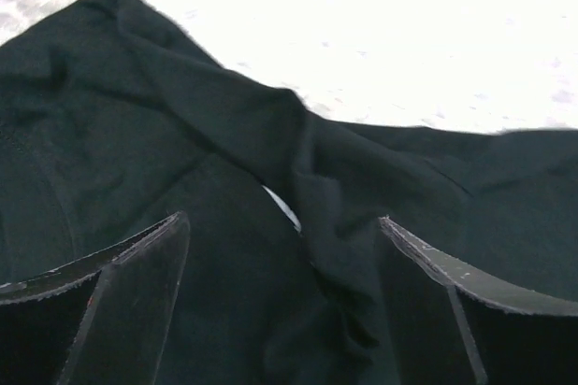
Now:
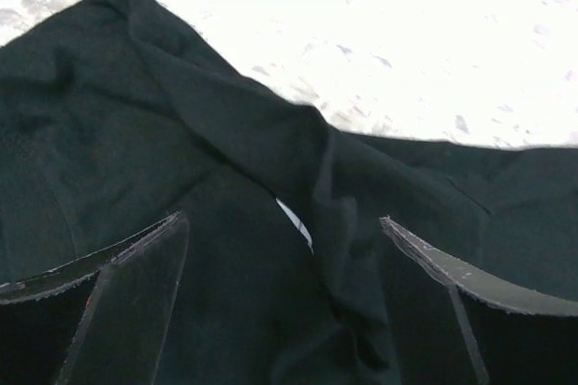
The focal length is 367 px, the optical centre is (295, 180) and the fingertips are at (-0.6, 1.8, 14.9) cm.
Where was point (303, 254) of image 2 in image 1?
[290, 236]
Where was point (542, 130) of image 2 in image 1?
[520, 115]
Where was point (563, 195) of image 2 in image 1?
[540, 175]
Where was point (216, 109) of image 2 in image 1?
[202, 101]
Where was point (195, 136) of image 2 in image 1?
[183, 127]
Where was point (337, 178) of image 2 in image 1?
[319, 162]
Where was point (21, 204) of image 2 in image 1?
[18, 194]
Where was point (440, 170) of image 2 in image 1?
[420, 153]
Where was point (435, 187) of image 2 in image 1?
[414, 169]
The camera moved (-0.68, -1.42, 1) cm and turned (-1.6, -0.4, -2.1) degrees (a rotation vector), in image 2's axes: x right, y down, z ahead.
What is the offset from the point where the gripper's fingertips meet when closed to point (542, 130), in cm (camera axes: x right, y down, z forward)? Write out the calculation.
In image 1: (520, 115)
Lens distortion: small
Without the rotation = (520, 115) rotated by (1.6, 0.4, 2.1) degrees = (527, 113)
Parallax in y = 113 - 130 = -17 px
Pixels from centre = 113 - 180 = -67 px
Depth = (focal length * move down - pixels from centre * move ahead) / parallax = (367 * (-1.42) - (-67) * 1) / (-17) = (-521.14 - (-67)) / (-17) = -454.14 / (-17) = 26.7 cm
Right of the camera ~ 18.3 cm
Down from the camera ~ -3.7 cm
From the fingertips = (right, down, depth) - fingertips = (18.3, -3.7, 26.7) - (-0.6, 1.8, 14.9) = (18.9, -5.5, 11.8) cm
Between the fingers? no
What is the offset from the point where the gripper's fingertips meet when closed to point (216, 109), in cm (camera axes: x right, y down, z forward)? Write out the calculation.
In image 1: (202, 101)
Lens distortion: small
Without the rotation = (202, 101) rotated by (1.6, 0.4, 2.1) degrees = (207, 87)
Parallax in y = 87 - 109 = -22 px
Pixels from centre = 87 - 180 = -93 px
Depth = (focal length * move down - pixels from centre * move ahead) / parallax = (367 * (-1.42) - (-93) * 1) / (-22) = (-521.14 - (-93)) / (-22) = -428.14 / (-22) = 19.5 cm
Right of the camera = (x - centre x) * depth / focal length = (216 - 295) * 19.5 / 367 = -4.2 cm
Down from the camera = (y - centre y) * depth / focal length = (109 - 180) * 19.5 / 367 = -3.8 cm
From the fingertips = (right, down, depth) - fingertips = (-4.2, -3.8, 19.5) - (-0.6, 1.8, 14.9) = (-3.6, -5.6, 4.6) cm
Between the fingers? no
